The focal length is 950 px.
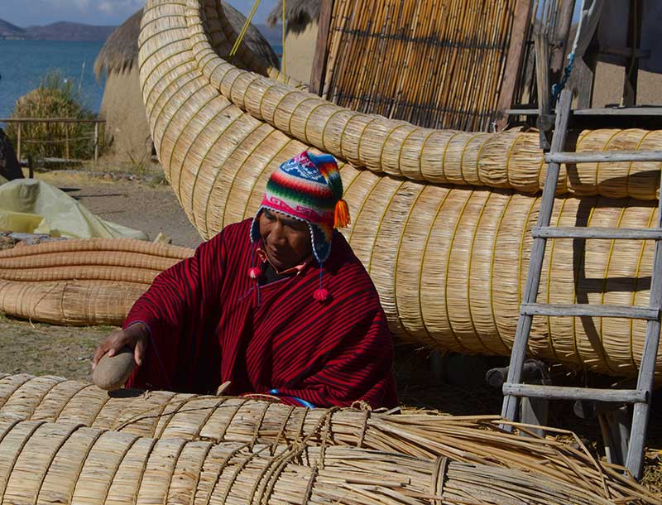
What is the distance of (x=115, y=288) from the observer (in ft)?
19.5

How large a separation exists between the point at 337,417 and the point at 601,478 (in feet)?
2.02

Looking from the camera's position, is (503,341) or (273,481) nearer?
(273,481)

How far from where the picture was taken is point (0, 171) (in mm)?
10641

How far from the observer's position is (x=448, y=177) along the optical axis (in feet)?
13.3

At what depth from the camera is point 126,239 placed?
621 cm

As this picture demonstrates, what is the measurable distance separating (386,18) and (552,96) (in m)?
1.49

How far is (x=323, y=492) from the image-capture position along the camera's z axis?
1897 mm

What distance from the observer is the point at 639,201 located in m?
3.67

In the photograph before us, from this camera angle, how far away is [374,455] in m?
2.00

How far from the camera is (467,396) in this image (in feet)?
16.3

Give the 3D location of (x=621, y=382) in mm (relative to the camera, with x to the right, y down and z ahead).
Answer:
(1199, 537, 3900)

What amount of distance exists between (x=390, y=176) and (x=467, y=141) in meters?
0.45

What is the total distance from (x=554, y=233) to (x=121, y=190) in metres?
8.98

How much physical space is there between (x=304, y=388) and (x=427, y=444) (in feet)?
2.50

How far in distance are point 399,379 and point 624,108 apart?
79.5 inches

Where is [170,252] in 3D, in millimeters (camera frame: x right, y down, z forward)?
(-1036, 3, 6090)

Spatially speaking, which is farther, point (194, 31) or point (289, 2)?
point (289, 2)

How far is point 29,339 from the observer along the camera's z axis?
5.66 metres

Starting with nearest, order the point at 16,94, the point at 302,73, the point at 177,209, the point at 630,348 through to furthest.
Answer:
the point at 630,348, the point at 177,209, the point at 302,73, the point at 16,94

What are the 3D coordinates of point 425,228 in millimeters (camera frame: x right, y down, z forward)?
(408, -102, 4078)

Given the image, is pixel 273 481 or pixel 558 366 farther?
pixel 558 366

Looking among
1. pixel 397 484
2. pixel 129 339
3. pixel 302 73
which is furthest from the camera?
pixel 302 73
